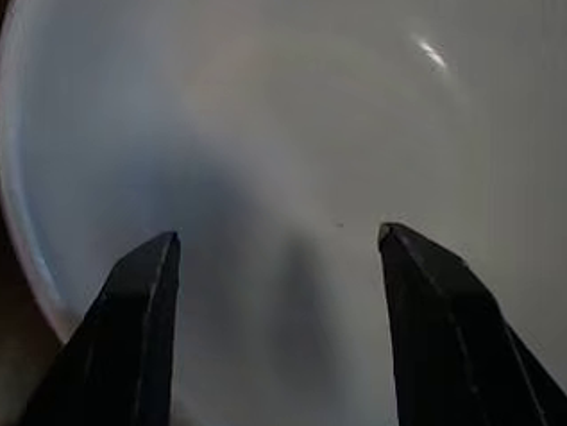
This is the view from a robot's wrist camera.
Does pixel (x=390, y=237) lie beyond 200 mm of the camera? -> no
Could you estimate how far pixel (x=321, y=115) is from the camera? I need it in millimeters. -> Depth: 171 mm.
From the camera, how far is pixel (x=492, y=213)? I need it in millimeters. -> Maybe 179 mm.
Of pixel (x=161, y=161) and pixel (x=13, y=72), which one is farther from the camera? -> The more distant is pixel (x=161, y=161).
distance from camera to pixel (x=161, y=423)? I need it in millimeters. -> Approximately 84 mm.
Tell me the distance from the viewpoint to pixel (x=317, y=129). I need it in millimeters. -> Roughly 171 mm.
